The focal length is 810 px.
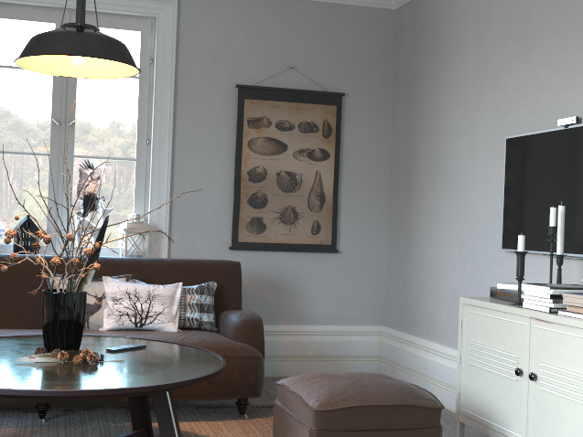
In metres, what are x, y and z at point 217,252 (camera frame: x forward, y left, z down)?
(5.55, 0.51, 0.24)

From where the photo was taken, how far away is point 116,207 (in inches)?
212

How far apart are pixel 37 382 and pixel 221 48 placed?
333cm

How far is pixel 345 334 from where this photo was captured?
228 inches

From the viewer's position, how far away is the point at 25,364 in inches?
120

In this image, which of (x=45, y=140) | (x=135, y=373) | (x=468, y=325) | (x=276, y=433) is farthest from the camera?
(x=45, y=140)

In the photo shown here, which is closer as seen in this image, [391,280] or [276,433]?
[276,433]

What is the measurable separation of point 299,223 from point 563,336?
2.82 meters

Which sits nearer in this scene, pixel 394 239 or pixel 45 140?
pixel 45 140

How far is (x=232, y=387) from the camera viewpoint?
4.22 meters

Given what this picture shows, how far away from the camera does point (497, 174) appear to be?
14.9 ft

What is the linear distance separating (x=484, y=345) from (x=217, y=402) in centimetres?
180

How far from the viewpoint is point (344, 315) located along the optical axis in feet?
19.1

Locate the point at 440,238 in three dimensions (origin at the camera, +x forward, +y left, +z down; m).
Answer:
(5.13, -0.93, 0.12)

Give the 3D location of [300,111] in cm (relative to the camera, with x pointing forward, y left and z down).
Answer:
(568, -6, -75)

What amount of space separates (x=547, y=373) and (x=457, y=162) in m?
2.05

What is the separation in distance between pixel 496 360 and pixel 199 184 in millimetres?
2658

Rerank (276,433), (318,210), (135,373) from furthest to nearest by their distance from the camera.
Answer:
(318,210), (276,433), (135,373)

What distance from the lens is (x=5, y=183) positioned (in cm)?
519

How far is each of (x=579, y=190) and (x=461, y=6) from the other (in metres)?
1.70

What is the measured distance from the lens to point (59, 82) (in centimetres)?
528

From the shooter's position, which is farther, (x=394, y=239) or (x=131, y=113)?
(x=394, y=239)

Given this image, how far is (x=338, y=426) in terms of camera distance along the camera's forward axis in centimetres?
303
